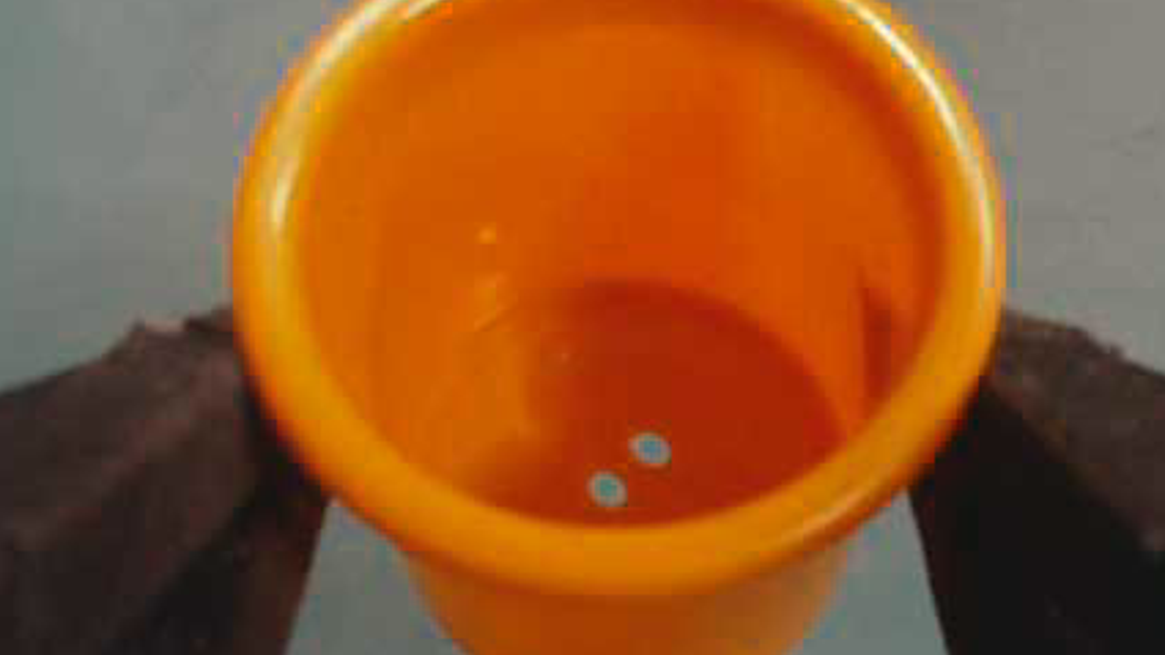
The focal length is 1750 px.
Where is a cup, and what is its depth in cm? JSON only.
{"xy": [623, 272], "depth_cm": 15.9}
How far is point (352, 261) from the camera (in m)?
0.14
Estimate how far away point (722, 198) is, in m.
0.15
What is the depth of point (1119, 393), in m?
0.11
